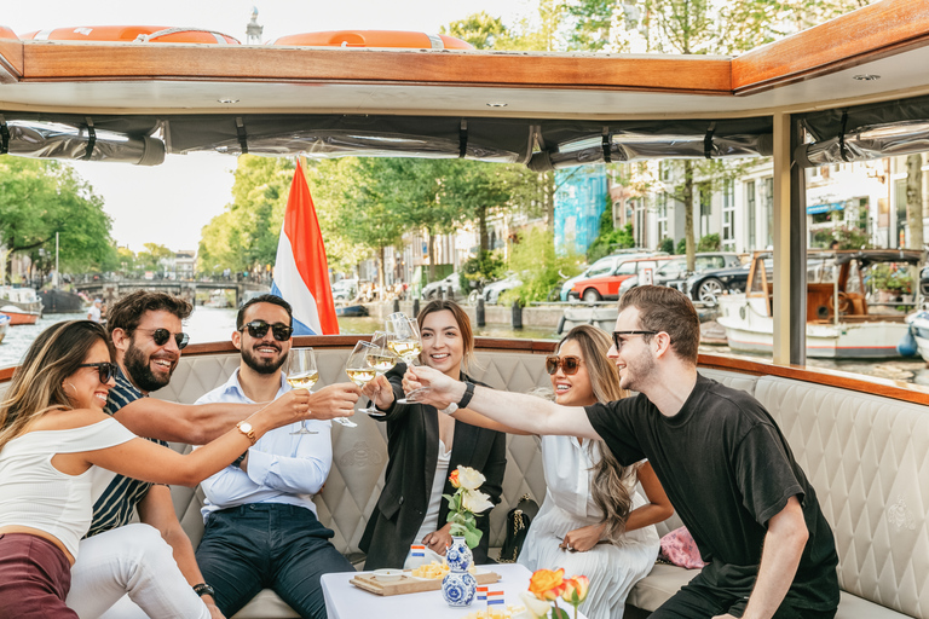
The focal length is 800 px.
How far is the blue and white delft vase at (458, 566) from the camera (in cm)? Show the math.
Edges: (464, 537), (454, 607)
True span ≈ 19.9 cm
Span in the image = sqrt((464 - 454)^2 + (607 - 537)^2) = 71 px
Depth = focal length * true span / span in the image = 800 * 19.9 / 71 = 224.2 cm
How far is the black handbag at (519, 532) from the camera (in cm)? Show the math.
Edges: (529, 494), (499, 561)
True span ≈ 31.5 cm
Span in the image = sqrt((529 - 499)^2 + (561 - 494)^2) = 73 px
Depth = focal length * true span / span in the image = 800 * 31.5 / 73 = 345.2 cm
